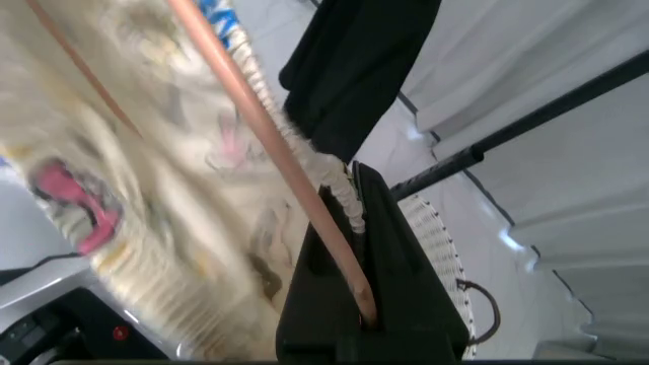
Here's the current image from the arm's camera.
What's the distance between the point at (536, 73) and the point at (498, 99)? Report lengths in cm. 15.7 cm
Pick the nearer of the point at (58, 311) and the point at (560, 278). The point at (58, 311)
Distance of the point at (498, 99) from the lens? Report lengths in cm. 114.6 cm
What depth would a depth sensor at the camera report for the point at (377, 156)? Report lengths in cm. 135.5 cm
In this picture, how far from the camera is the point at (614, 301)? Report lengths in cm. 136.6 cm
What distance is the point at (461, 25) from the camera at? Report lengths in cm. 109.0 cm
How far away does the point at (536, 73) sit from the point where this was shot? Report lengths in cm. 100.2 cm
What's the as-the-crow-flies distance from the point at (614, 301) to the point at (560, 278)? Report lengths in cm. 19.7 cm
